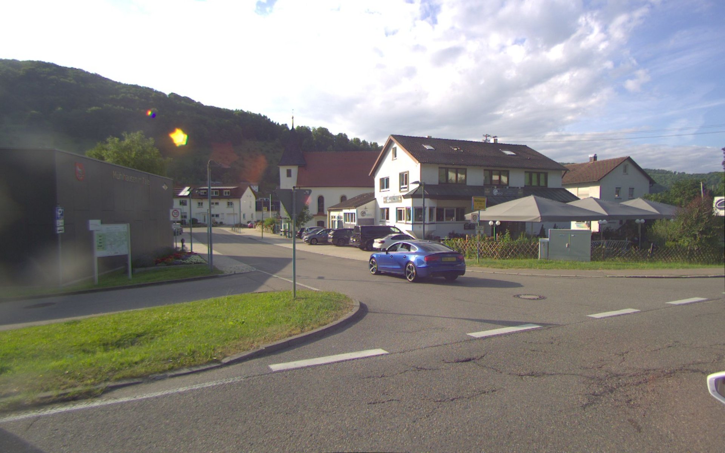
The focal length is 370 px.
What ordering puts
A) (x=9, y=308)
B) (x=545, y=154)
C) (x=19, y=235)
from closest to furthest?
(x=9, y=308) < (x=19, y=235) < (x=545, y=154)

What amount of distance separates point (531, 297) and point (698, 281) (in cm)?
671

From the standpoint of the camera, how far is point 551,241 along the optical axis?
18.9 metres

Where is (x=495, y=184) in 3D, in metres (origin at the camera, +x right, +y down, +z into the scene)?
(11.32, -3.71, 32.35)

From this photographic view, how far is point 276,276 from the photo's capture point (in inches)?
542

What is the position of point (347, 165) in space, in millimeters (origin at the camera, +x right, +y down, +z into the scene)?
(-3123, -10791, 66013)

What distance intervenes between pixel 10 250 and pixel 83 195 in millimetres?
3586

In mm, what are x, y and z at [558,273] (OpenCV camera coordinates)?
(7364, 1604, 14178)

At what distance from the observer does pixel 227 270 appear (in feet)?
53.3

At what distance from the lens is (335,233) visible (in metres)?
35.3

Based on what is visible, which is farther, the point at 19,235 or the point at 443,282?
the point at 19,235

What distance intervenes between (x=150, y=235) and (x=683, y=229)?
1268 inches

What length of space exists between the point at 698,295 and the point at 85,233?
23623 millimetres

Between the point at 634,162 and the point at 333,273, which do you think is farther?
the point at 634,162

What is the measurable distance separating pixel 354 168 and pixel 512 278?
54.9 meters

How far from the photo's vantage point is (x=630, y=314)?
683 cm

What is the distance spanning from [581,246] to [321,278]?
1326 cm

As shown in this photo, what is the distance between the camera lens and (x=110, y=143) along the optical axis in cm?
5268

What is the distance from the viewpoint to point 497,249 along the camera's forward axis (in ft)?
68.9

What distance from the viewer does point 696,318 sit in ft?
21.4

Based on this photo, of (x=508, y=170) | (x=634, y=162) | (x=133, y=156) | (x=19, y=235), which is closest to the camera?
(x=19, y=235)

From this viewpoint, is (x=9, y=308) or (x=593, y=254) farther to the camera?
(x=593, y=254)

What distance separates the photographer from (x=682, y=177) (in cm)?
3657
